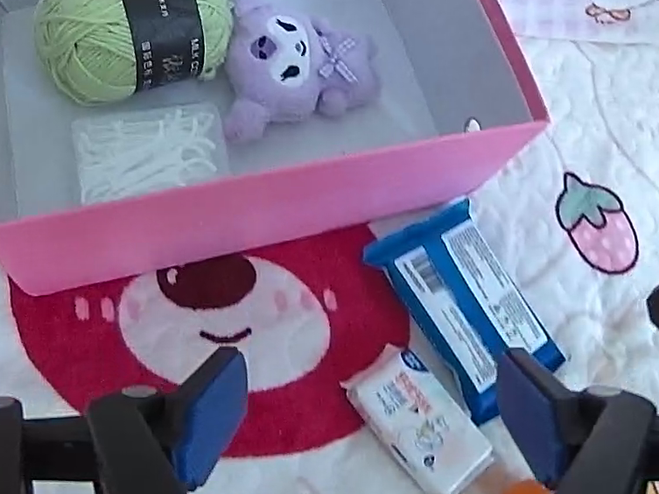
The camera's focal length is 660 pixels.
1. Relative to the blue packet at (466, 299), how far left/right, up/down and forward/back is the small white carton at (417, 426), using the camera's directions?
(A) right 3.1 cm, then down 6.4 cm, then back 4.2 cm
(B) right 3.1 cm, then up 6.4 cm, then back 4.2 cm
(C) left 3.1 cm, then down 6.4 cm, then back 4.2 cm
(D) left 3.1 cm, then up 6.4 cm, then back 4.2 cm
C
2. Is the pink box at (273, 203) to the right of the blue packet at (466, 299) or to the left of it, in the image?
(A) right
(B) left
B
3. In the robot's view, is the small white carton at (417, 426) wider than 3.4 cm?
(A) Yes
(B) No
A
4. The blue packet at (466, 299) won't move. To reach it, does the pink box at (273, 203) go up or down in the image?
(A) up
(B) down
B
